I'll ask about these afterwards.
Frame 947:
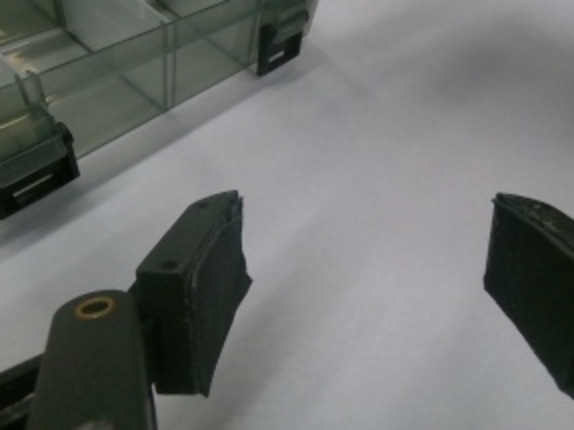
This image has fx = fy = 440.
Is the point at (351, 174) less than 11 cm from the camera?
Nope.

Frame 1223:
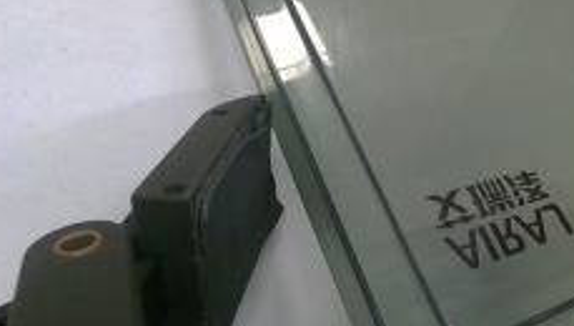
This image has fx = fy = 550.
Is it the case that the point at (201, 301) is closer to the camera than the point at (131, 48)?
Yep.

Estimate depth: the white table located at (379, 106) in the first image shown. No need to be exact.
21 cm.

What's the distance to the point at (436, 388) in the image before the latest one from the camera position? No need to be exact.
14 cm.

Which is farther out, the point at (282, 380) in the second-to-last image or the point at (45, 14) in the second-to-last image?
The point at (45, 14) in the second-to-last image.

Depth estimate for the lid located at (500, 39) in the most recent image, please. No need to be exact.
13 cm.

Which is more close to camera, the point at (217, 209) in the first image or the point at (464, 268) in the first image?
The point at (217, 209) in the first image.

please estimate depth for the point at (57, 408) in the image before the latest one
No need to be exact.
5 cm.

